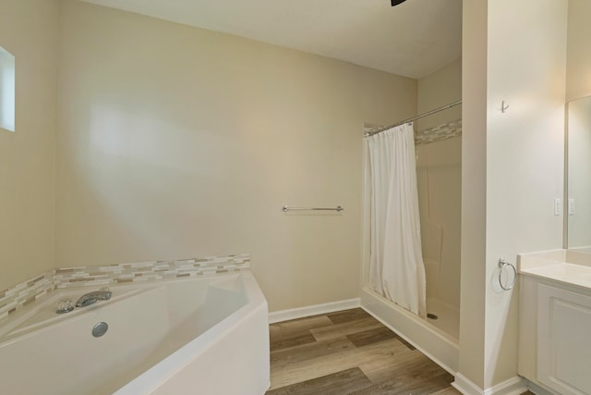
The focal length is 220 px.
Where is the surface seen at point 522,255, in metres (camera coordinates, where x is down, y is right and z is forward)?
(0.36, 1.39, 1.33)

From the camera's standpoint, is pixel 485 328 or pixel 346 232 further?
pixel 346 232

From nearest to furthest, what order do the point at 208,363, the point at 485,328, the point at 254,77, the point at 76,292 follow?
the point at 208,363 → the point at 485,328 → the point at 76,292 → the point at 254,77

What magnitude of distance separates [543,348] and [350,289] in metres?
1.39

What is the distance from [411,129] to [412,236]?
935 millimetres

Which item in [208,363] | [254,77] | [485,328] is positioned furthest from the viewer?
[254,77]

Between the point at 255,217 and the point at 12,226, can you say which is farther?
the point at 255,217

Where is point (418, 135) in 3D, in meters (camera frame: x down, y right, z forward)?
(-0.72, 1.44, 2.54)

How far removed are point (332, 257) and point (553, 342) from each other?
59.5 inches

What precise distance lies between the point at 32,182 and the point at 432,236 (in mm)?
3391

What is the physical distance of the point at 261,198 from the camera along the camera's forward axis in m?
2.05

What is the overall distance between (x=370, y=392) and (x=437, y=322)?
1.13 m

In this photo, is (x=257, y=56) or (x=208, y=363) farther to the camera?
(x=257, y=56)

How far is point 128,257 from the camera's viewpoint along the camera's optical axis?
67.0 inches

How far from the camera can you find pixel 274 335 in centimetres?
187

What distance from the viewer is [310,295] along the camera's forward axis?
2.21 meters

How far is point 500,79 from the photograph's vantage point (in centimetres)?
126

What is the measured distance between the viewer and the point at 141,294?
5.14 feet

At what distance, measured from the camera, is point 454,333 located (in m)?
1.84

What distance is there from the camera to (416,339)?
1.72m

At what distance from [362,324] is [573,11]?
2784 mm

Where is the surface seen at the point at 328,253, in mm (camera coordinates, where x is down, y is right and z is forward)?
(580, 343, 2273)

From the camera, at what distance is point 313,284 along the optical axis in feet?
7.27
